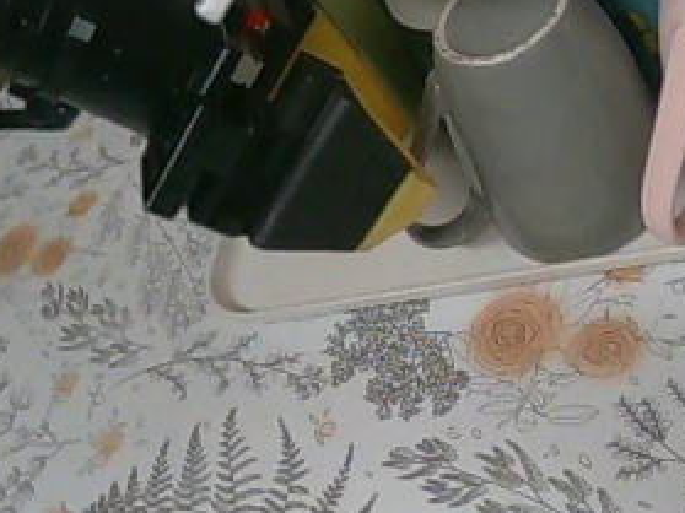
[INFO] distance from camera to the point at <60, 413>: 0.512 meters.
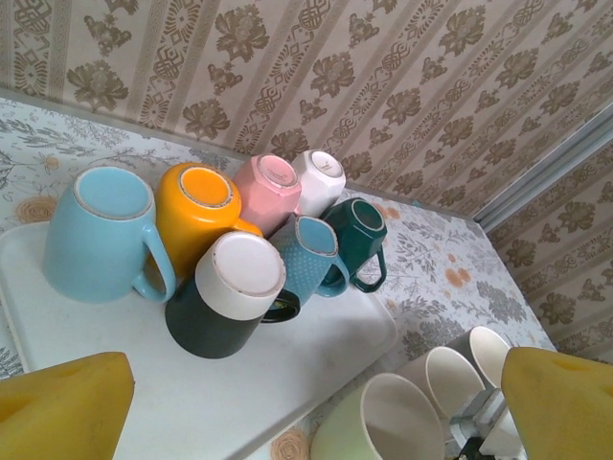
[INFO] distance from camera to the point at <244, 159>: 0.584 meters.
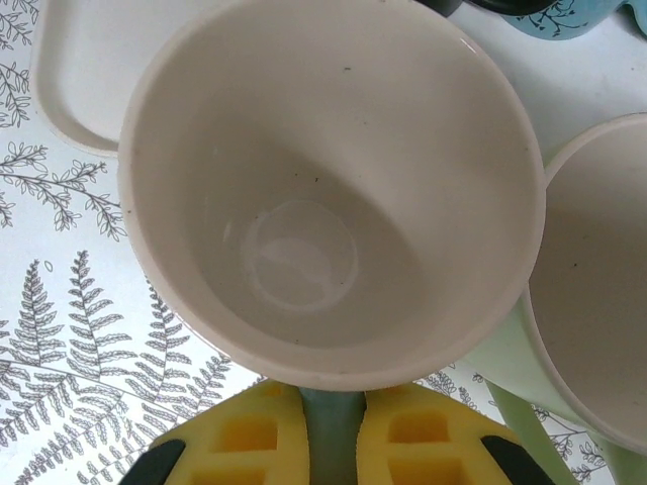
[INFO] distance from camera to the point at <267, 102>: 0.099 meters.
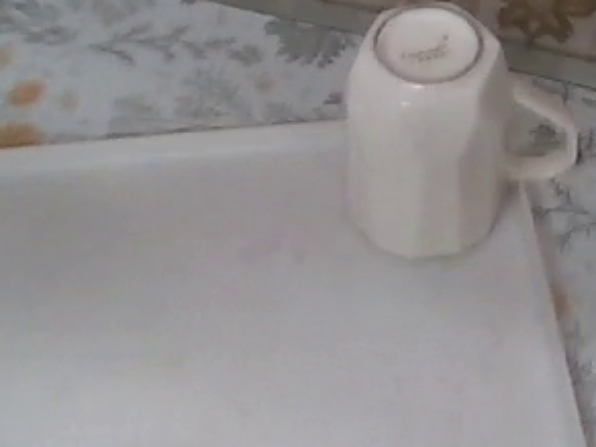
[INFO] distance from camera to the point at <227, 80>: 0.492 meters.
